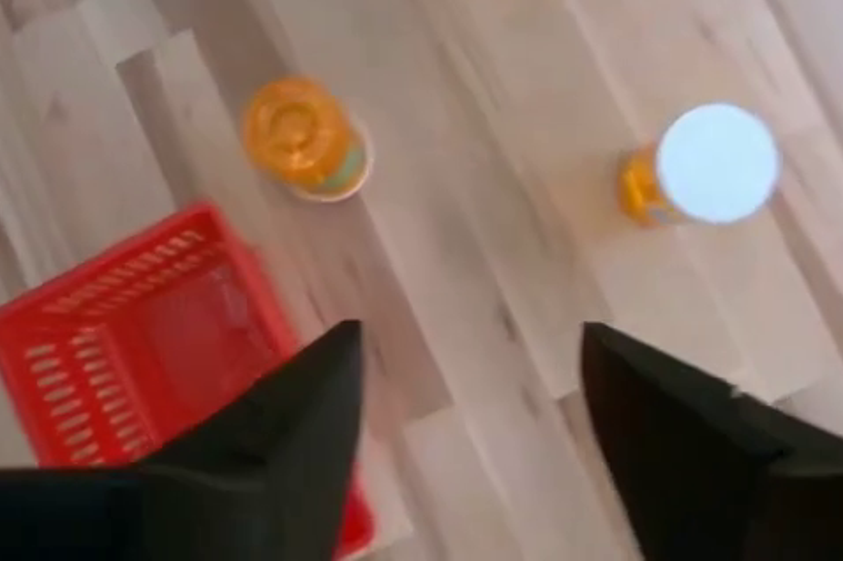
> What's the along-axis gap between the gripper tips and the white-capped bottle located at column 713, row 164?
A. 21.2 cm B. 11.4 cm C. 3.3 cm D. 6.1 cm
B
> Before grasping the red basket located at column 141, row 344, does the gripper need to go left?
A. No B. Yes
B
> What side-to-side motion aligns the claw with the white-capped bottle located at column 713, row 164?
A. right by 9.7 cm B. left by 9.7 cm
A
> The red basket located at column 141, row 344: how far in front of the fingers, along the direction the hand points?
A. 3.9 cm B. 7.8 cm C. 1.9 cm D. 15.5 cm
D
